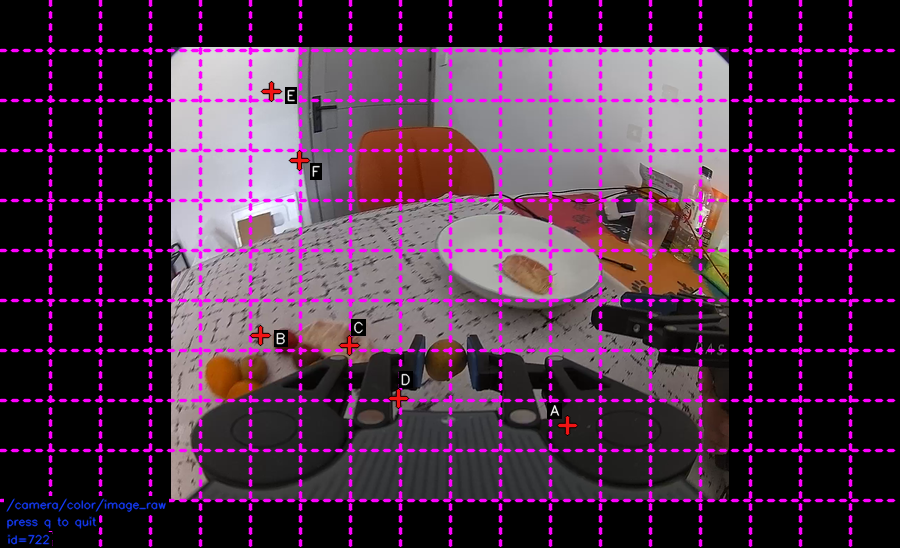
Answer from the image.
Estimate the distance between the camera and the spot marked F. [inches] 50.0 in
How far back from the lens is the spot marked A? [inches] 2.1 in
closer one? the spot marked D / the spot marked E the spot marked D
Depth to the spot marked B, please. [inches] 8.4 in
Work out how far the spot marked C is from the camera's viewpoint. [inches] 8.0 in
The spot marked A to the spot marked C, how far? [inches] 7.4 in
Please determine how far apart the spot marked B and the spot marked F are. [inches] 59.0 in
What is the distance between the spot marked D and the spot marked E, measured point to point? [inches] 67.4 in
